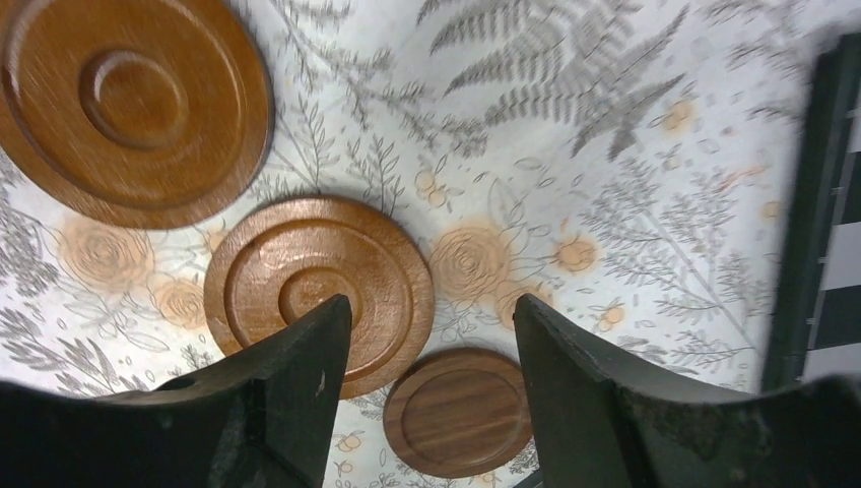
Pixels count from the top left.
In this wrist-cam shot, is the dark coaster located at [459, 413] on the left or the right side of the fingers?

Right.

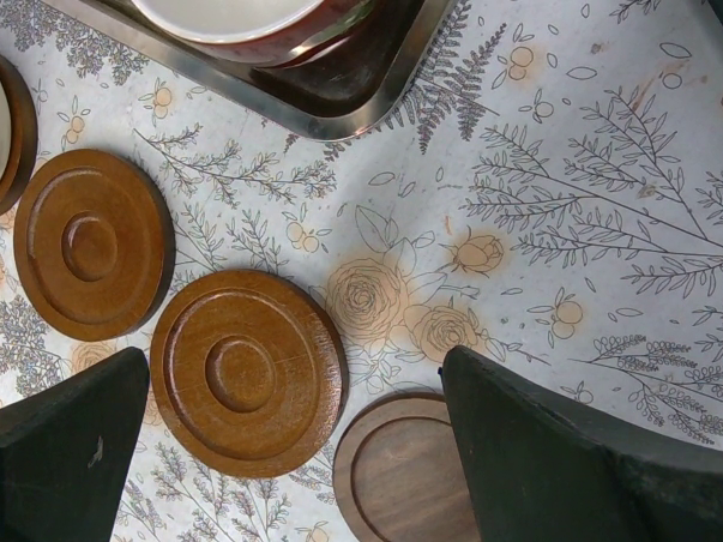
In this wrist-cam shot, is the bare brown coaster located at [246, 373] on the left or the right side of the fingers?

Left.

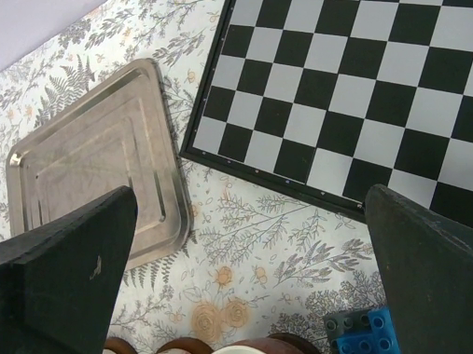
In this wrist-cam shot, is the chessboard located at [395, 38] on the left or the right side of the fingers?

Right.

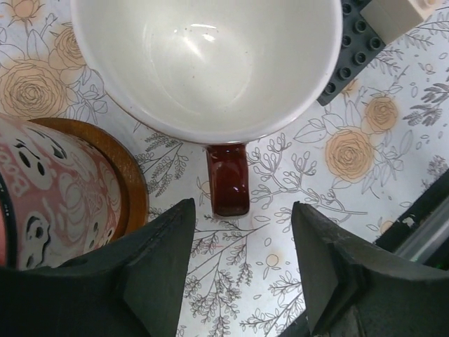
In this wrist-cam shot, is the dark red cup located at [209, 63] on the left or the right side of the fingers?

Left.

